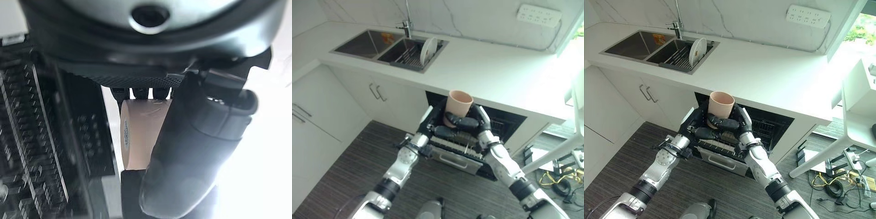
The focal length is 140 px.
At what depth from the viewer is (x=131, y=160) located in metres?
0.12

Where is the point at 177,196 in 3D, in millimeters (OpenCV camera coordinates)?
(15, 48, 82)

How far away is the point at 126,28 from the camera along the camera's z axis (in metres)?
0.05

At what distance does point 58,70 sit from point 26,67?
9.2 cm

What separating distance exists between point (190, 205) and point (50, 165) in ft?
1.61

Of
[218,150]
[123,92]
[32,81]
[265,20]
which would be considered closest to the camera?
[265,20]

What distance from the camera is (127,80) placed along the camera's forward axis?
9.1 centimetres

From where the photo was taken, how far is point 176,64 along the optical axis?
0.199 ft

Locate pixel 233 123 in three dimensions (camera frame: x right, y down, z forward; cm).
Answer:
(3.6, 0.4, 6.2)

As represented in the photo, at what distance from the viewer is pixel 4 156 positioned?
0.41 metres

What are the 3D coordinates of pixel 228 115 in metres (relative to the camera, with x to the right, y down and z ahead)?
(0.033, 0.000, 0.061)

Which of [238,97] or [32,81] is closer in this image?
[238,97]

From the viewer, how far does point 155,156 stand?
0.09m

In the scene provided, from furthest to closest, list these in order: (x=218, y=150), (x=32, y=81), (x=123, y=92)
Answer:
(x=32, y=81) → (x=123, y=92) → (x=218, y=150)

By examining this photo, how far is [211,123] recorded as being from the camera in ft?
0.21

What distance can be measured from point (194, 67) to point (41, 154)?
0.52 metres

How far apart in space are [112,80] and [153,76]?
0.03 m

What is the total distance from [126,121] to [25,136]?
45.0cm

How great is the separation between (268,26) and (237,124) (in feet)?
0.12

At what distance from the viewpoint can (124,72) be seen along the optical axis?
6.7 cm

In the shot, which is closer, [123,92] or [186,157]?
[186,157]

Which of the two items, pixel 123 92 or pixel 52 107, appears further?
pixel 52 107

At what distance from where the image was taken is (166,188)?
0.272 ft
